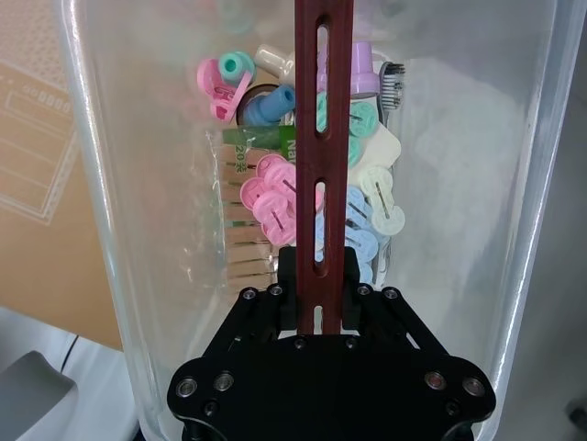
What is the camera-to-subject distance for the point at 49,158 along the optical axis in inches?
18.14

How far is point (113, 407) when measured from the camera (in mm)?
697

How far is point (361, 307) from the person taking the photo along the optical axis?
0.148m

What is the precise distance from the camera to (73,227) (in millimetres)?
477

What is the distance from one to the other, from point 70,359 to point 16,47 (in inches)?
20.26

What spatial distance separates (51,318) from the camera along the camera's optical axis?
495 millimetres

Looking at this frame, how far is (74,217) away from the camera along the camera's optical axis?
1.559ft

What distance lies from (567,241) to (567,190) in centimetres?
14.8

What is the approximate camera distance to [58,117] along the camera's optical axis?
45.3cm

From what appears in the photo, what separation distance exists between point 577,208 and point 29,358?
1.326m

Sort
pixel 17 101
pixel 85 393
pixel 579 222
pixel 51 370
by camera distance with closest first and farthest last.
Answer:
pixel 17 101 → pixel 51 370 → pixel 85 393 → pixel 579 222

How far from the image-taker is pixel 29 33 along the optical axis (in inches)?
17.13

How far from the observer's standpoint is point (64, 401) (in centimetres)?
50.9

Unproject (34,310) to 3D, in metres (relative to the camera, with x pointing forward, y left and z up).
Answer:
(0.492, 0.355, -0.123)

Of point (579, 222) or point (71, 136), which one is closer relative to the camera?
point (71, 136)

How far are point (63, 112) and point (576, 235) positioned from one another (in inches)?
50.06

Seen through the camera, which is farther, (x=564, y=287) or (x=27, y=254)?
(x=564, y=287)

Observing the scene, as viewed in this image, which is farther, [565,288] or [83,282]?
[565,288]

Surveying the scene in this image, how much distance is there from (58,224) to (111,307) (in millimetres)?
132

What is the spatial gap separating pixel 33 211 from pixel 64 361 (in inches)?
12.89

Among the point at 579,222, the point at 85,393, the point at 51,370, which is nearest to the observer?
the point at 51,370

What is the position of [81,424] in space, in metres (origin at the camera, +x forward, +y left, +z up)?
(0.657, 0.387, -0.374)

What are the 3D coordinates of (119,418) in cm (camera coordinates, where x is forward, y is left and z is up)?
(70.9, 34.2, -39.2)
